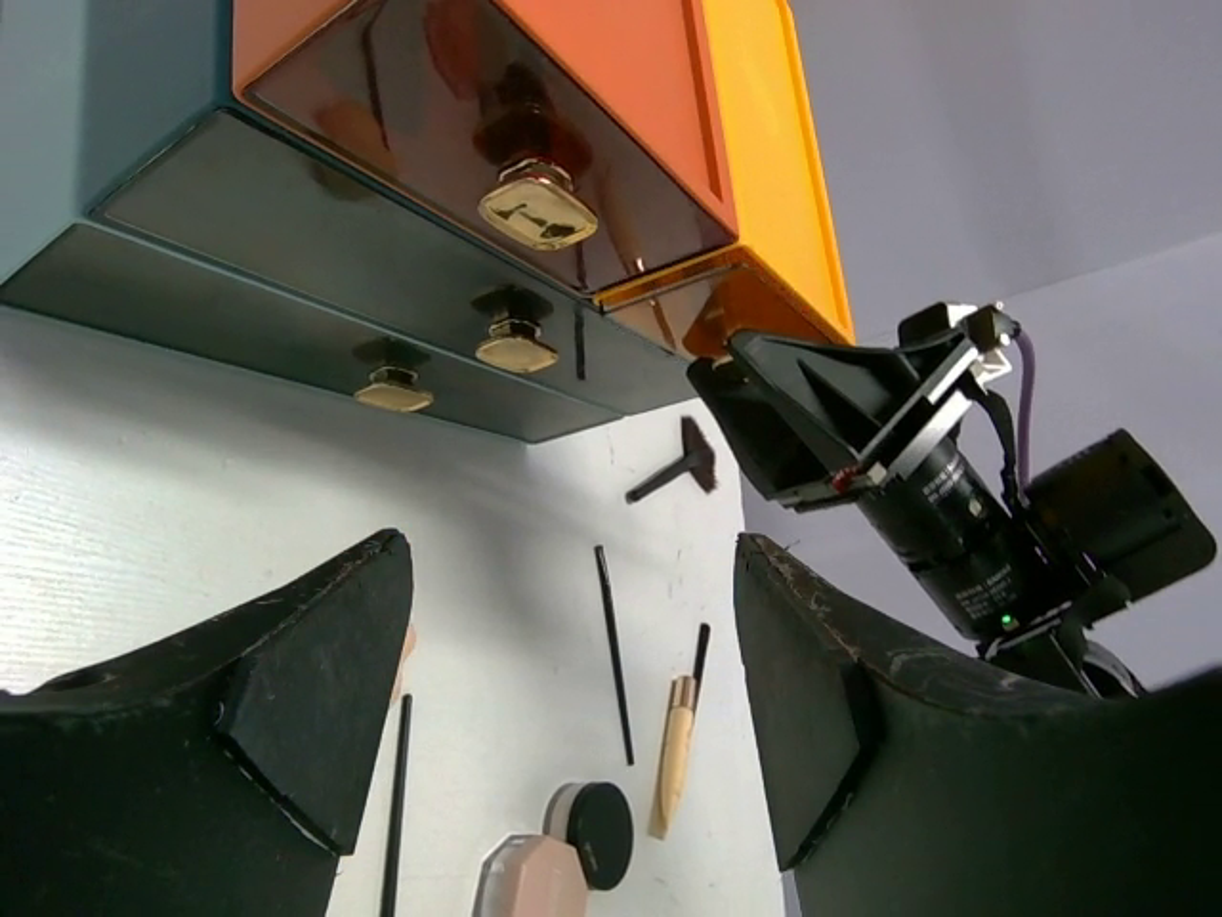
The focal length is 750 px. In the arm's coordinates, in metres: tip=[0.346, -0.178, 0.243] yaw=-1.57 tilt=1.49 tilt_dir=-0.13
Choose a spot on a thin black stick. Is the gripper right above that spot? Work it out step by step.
Thin black stick: at (600, 554)
Where the gripper would land: (25, 689)
Gap right in the picture ≈ 0.339 m
Gap up in the picture ≈ 0.173 m
Picture right, in the arm's axes = (cos(yaw), sin(yaw)) = (cos(-1.57), sin(-1.57)) = (0.001, -1.000)
Picture up, in the arm's axes = (-sin(yaw), cos(yaw)) = (1.000, 0.001)
Move = gap right × picture right + gap up × picture up = 0.339 × (0.001, -1.000) + 0.173 × (1.000, 0.001) = (0.173, -0.339) m
Goal = tip + move = (0.346, -0.178) + (0.173, -0.339) = (0.519, -0.517) m
Length of the move = √(0.173² + (-0.339)²) = 0.381 m
Lined up (within 0.02 m)? 0.381 ≥ 0.02, so no
